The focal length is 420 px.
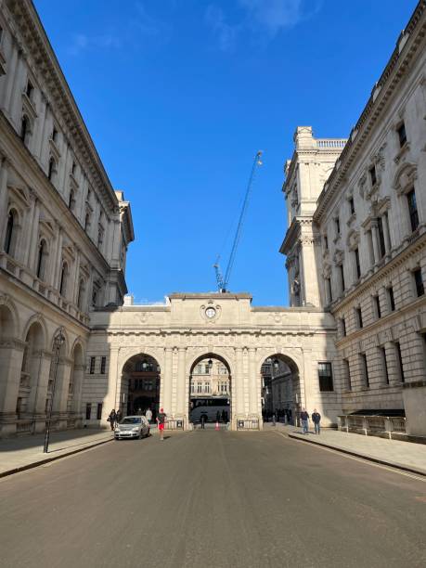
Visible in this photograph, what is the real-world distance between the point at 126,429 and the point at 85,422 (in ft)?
41.5

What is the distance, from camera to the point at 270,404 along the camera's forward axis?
75188mm

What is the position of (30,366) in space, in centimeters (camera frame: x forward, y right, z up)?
(2784, -1211, -544)

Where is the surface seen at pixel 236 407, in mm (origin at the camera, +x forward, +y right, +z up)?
(36656, 2023, -10803)

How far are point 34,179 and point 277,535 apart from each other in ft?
86.1

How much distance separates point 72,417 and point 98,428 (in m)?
2.71

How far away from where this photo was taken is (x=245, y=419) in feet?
119

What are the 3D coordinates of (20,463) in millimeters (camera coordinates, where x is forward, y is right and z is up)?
(13844, -6326, -5914)

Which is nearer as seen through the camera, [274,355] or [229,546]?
[229,546]

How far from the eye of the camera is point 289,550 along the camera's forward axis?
18.6 feet

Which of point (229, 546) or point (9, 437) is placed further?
point (9, 437)

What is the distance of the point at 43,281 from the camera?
2895 centimetres

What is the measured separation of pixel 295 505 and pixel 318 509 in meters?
0.54

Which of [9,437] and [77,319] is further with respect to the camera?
[77,319]

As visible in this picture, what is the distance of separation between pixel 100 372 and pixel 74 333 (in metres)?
5.17

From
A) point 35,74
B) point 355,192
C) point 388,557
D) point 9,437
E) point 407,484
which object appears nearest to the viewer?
point 388,557

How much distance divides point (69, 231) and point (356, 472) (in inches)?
1112

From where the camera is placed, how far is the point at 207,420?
178ft

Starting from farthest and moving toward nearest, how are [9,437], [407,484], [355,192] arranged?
[355,192] → [9,437] → [407,484]

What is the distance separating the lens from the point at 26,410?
26656mm

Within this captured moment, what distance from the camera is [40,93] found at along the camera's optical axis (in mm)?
28875

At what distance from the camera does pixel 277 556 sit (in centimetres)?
546

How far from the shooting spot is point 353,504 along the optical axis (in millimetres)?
8312
